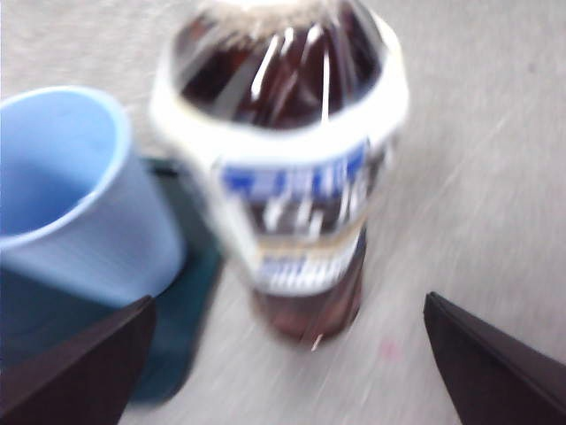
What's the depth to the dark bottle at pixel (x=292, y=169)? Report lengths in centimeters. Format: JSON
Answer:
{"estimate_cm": 8.2}
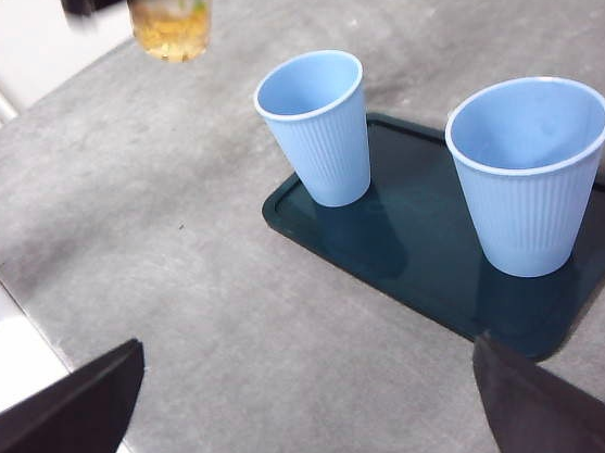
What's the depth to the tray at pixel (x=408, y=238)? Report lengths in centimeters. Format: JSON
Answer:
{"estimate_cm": 37.9}
